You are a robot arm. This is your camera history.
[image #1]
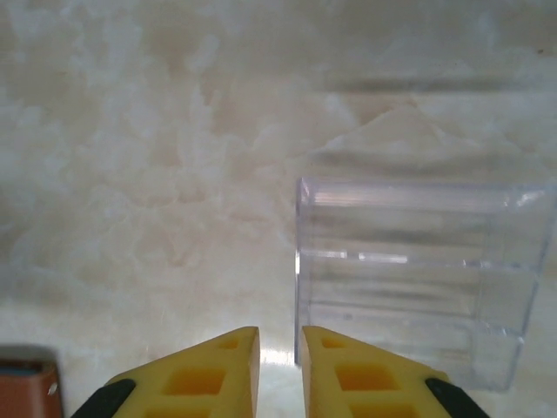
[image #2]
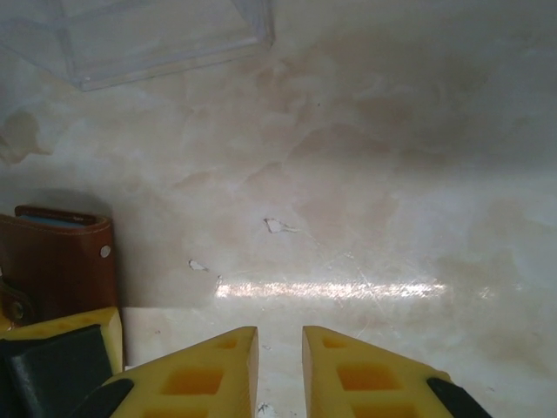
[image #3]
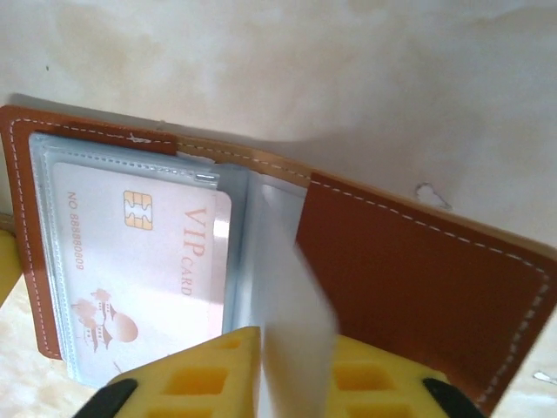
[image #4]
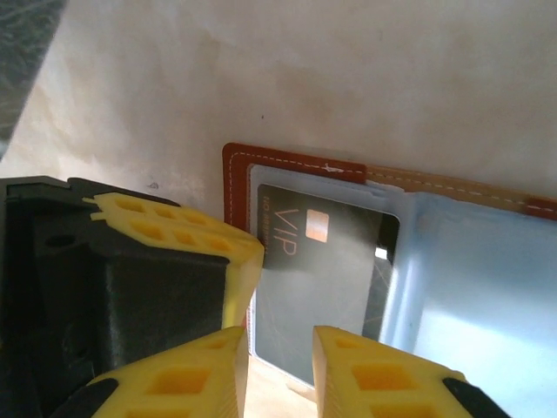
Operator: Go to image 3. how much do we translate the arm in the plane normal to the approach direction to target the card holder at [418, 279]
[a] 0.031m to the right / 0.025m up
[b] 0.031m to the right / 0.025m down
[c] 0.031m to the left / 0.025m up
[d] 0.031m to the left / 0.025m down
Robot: a
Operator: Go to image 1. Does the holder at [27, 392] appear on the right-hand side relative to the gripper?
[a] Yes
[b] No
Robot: b
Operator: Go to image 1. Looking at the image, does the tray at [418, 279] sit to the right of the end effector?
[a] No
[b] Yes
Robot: b
